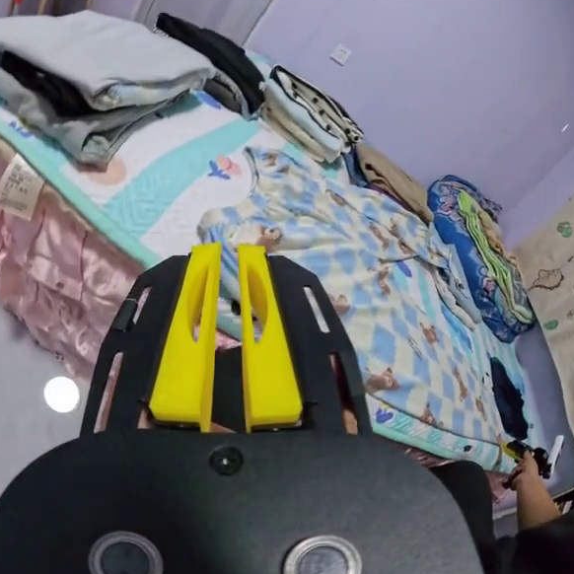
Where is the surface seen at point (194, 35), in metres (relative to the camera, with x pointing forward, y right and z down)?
(0.793, -0.336, -1.028)

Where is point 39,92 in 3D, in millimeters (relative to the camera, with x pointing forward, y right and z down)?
(283, -440, -348)

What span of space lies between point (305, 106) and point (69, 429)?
1715 millimetres

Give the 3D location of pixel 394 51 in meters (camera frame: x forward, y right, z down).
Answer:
(1.951, 1.144, -2.130)

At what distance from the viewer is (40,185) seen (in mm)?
339

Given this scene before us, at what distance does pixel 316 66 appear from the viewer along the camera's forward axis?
2.190 meters

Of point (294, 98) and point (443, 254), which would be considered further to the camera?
point (443, 254)

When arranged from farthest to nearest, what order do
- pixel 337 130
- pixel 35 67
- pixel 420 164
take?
pixel 420 164 → pixel 337 130 → pixel 35 67

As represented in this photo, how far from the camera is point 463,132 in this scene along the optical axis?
2.347m

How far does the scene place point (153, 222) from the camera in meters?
0.473

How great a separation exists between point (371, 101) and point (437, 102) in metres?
0.693

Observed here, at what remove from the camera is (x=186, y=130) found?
0.664 metres

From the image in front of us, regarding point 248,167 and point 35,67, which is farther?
point 248,167

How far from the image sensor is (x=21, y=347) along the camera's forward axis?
0.732m

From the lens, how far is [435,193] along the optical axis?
8.581 ft

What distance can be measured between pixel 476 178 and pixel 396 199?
2.157 m

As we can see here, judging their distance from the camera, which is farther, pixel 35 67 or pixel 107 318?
pixel 107 318

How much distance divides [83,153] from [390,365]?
885 mm

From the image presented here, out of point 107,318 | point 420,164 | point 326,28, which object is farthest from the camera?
point 420,164

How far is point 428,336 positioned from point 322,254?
2.122ft

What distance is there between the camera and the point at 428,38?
177.2 cm

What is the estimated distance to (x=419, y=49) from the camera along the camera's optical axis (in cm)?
187.5

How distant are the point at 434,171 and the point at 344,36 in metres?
1.679
